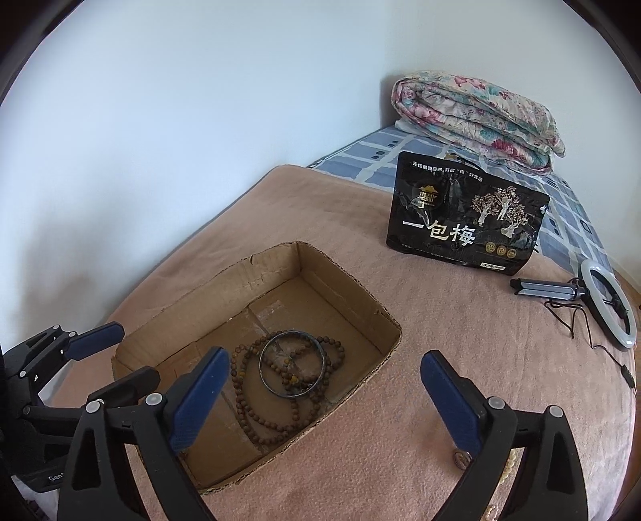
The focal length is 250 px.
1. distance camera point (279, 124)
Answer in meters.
~0.462 meters
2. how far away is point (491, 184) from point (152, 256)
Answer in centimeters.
~52.4 centimeters
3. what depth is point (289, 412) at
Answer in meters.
~0.210 meters
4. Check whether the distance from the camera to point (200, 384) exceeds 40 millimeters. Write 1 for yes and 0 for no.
1
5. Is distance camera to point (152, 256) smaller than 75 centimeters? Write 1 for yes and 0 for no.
1
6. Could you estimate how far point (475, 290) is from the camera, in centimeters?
~30.7 centimeters
